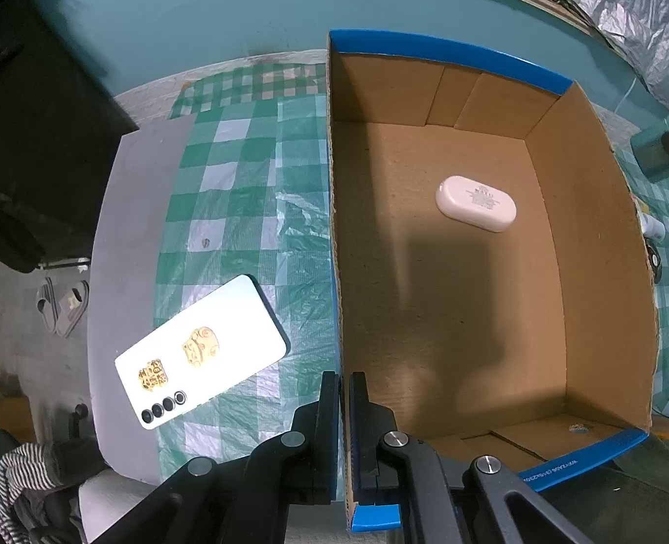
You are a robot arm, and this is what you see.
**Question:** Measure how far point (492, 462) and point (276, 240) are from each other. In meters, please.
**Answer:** 0.22

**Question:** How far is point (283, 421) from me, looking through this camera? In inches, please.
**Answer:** 8

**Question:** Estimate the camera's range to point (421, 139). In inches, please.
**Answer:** 11

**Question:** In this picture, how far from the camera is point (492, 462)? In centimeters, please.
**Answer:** 6

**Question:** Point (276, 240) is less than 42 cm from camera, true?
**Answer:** Yes

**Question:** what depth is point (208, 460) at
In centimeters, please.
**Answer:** 6

